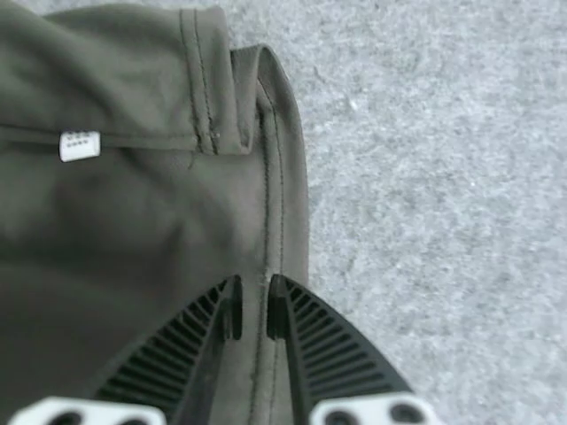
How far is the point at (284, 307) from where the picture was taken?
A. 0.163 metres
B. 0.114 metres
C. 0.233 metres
B

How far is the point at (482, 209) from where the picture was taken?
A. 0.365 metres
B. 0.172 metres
B

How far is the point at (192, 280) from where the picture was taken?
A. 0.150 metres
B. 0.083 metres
A

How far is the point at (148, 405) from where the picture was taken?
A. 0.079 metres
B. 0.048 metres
A

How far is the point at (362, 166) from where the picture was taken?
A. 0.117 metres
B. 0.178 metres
B

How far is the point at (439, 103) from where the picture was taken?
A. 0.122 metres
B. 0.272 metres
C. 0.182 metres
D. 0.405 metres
C

